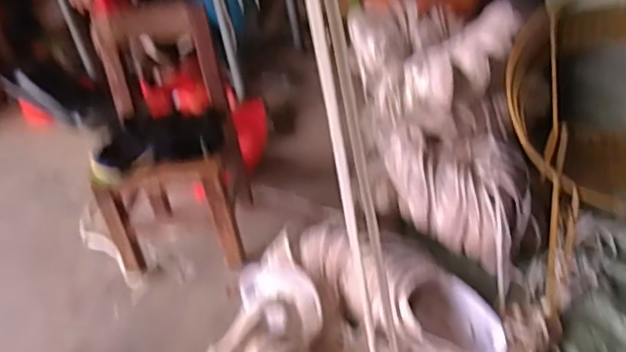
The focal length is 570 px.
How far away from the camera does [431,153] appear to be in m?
1.47

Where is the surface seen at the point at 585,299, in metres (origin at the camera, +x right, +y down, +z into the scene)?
(0.647, 0.293, 1.310)

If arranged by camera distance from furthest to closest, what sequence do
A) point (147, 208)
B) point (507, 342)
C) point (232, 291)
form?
point (147, 208), point (232, 291), point (507, 342)

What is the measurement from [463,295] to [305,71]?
1453 millimetres

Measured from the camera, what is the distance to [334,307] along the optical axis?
131.3cm

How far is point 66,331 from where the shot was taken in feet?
4.88

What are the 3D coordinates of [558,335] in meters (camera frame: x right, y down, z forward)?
(0.537, 0.349, 1.221)

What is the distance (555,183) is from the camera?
45.36 inches

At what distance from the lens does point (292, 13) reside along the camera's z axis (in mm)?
2505

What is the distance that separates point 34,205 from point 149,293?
0.60 metres

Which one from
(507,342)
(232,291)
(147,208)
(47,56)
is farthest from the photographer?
(47,56)

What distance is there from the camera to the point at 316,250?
1396 millimetres

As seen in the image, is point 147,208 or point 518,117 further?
point 147,208

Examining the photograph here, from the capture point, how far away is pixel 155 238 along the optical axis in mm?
1687

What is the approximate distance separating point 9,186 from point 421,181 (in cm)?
137.5

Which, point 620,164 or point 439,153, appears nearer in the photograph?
point 620,164

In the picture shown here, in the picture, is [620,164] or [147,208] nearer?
[620,164]

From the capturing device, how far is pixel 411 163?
4.864 ft

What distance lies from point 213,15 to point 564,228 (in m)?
1.15

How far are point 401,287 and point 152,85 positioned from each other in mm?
1433

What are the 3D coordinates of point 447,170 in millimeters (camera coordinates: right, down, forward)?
(358, -14, 1481)

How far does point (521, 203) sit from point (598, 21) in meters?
0.49

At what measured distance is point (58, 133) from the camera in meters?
2.20
